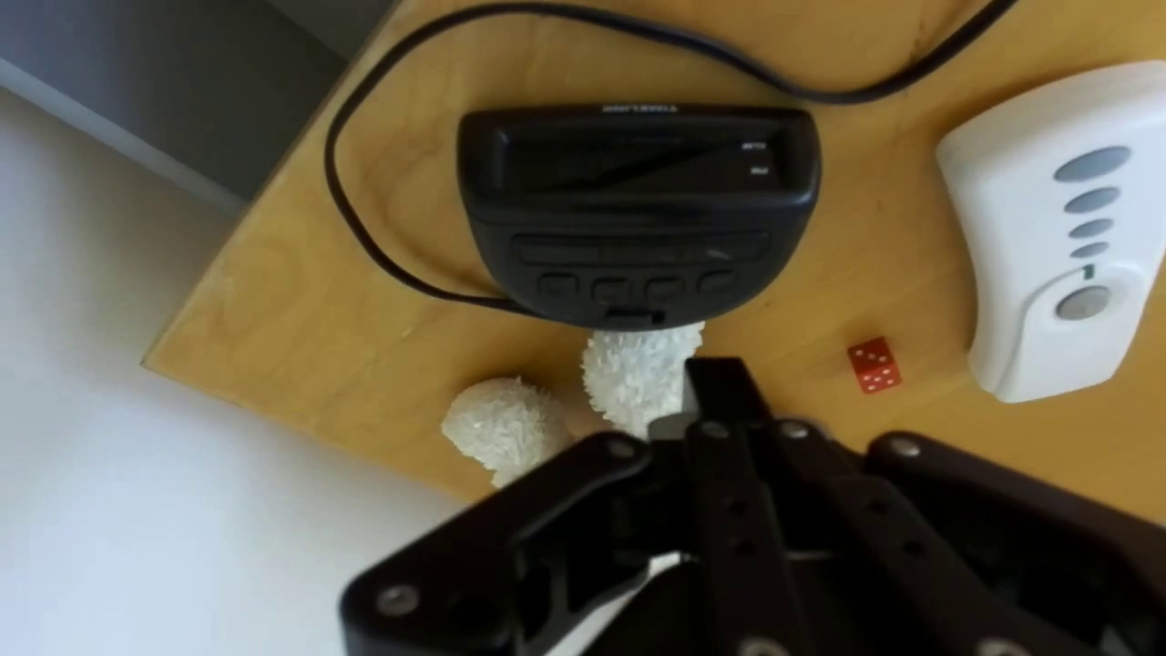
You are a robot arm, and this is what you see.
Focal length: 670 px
the red die @ (874, 367) vs the white gadget @ (1030, 236) nearer camera: the white gadget
required jaw opening for the alarm clock radio @ (639, 216): 9.1 cm
